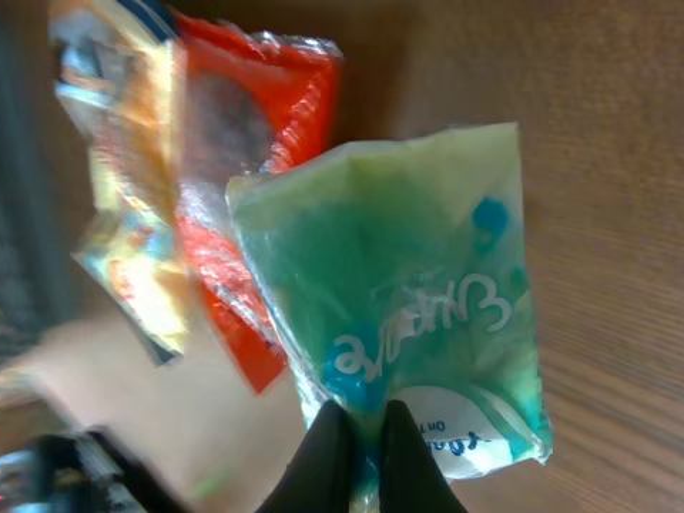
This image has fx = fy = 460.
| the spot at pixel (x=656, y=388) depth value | 144 millimetres. |
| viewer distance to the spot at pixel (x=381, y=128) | 187 millimetres. |
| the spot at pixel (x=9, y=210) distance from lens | 447 millimetres. |
